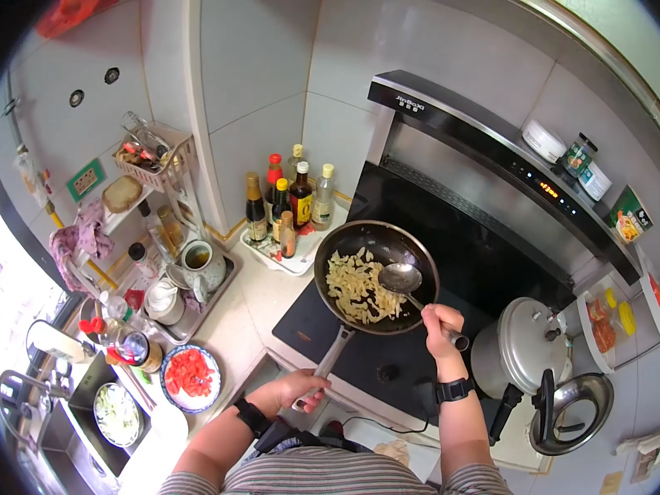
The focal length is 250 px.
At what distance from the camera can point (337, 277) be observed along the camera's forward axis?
677 mm

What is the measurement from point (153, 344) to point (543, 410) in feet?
3.165

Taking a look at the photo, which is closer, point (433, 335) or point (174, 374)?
point (433, 335)

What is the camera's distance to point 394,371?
60.4cm

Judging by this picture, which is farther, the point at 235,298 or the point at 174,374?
the point at 235,298

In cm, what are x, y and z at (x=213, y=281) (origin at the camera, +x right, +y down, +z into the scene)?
(-32.0, 9.0, 63.6)

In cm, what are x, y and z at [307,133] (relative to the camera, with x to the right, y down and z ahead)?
(-8.4, -40.1, 83.2)

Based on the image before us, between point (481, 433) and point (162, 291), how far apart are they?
0.794 metres

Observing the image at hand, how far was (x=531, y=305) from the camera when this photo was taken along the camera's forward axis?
1.588ft

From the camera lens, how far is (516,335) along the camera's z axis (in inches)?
16.91

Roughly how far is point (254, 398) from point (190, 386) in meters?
0.289

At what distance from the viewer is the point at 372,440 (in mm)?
1074

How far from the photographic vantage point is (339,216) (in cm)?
91.0

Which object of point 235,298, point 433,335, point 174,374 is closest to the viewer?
point 433,335

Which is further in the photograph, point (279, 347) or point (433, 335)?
point (279, 347)

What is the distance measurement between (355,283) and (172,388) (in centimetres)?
57.9

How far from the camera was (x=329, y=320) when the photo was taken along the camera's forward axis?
688 millimetres

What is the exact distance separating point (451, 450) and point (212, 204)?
794mm

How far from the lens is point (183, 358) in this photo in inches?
21.24

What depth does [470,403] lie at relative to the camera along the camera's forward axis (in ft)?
1.015

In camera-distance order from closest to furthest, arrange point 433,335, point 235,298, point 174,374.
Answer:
point 433,335
point 174,374
point 235,298

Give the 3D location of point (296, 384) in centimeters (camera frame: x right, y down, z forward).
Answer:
(-6.1, 23.1, 38.4)

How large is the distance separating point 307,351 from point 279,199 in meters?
0.421
